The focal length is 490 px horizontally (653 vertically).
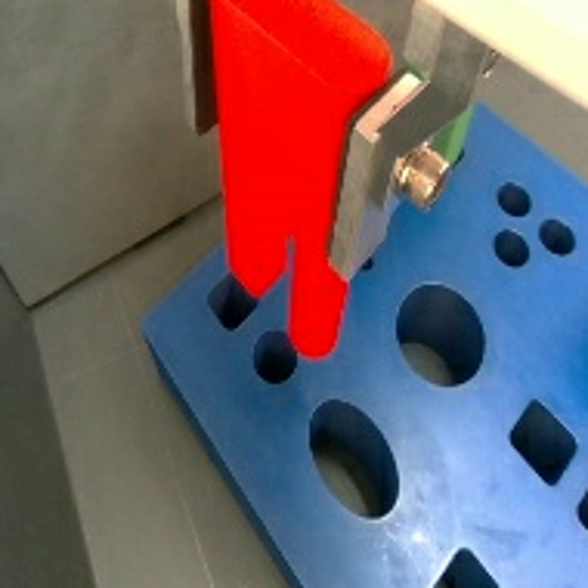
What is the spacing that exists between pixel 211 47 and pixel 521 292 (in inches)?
7.49

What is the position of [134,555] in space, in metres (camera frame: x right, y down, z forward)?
(-0.083, 0.102, 0.249)

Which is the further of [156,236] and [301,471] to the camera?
[156,236]

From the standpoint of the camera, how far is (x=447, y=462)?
0.223 meters

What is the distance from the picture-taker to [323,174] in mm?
128

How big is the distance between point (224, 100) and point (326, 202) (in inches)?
1.67

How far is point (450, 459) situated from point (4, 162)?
0.278 meters

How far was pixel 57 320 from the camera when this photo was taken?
301 millimetres

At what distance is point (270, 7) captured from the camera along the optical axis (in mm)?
123

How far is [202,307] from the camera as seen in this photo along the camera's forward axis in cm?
25.1

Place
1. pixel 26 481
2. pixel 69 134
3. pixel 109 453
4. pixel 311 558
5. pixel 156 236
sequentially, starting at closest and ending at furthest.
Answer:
pixel 311 558, pixel 26 481, pixel 109 453, pixel 69 134, pixel 156 236

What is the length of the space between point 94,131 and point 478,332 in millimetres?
242

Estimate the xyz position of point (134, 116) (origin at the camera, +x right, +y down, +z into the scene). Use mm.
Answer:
(-104, -87, 305)

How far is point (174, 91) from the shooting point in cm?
31.2

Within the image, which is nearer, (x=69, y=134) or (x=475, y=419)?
(x=475, y=419)

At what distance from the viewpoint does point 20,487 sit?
222 millimetres

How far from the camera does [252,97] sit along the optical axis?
135 mm

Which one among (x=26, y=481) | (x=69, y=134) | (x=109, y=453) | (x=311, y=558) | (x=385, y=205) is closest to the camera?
(x=385, y=205)

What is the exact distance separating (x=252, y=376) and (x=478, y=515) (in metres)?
0.108

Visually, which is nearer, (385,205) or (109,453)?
(385,205)

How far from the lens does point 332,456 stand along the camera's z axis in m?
0.271

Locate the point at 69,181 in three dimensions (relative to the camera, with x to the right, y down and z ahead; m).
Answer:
(-0.143, -0.054, 0.296)

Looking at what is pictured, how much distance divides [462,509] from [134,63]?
0.866 feet
